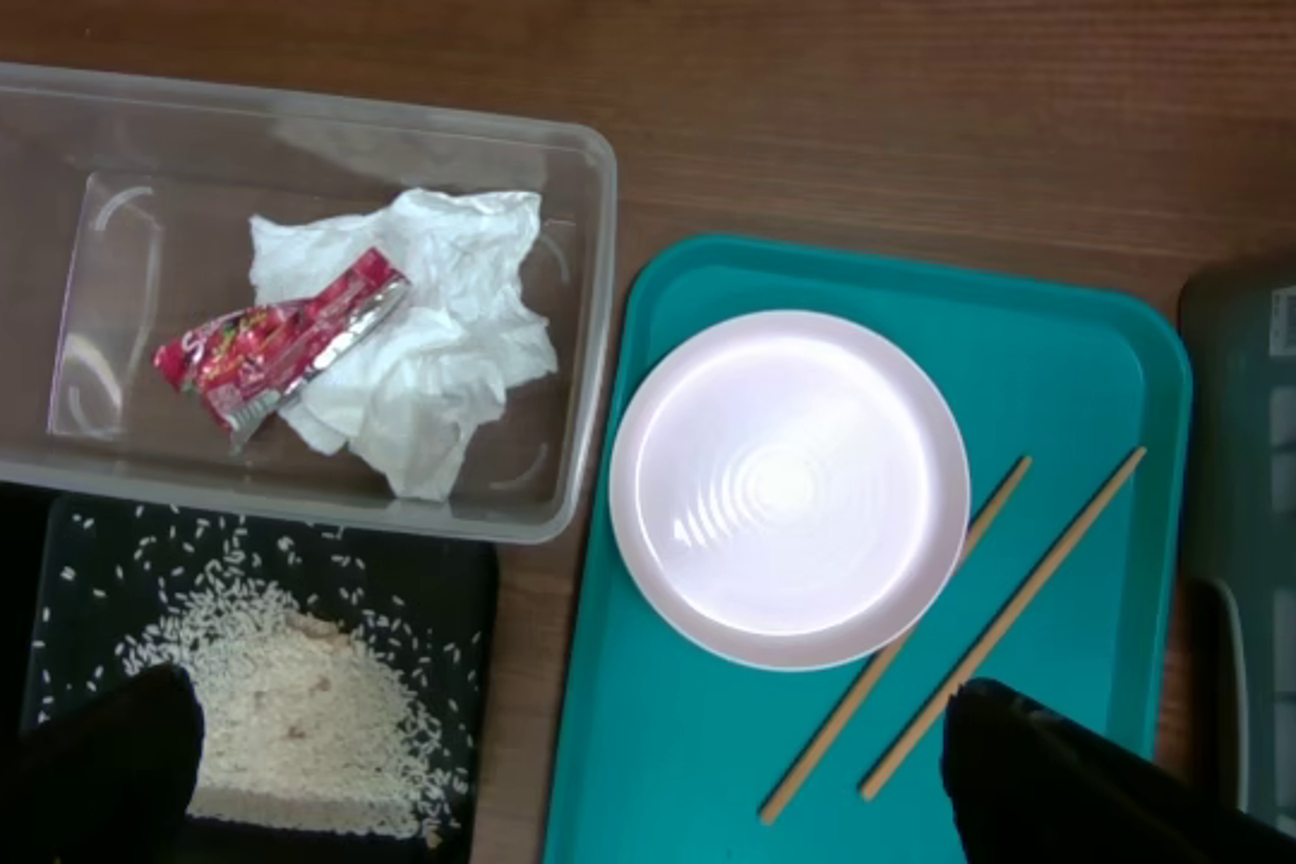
the plate at column 790, row 464 to the red wrapper at column 255, row 351 straight line (m):
0.289
object width the plate at column 790, row 464 (m):
0.188
